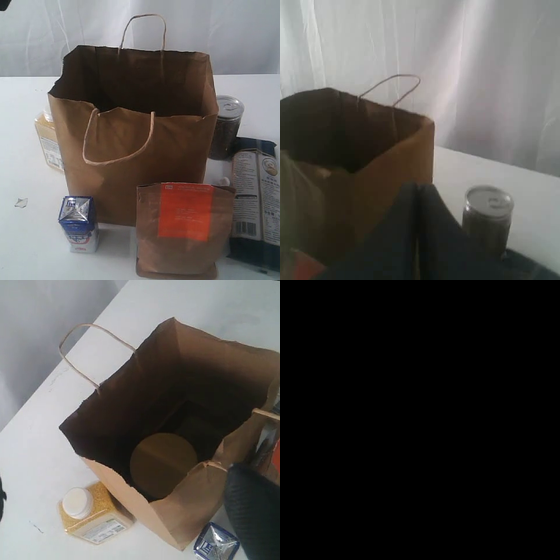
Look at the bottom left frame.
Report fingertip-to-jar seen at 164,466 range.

Looks like 284 millimeters.

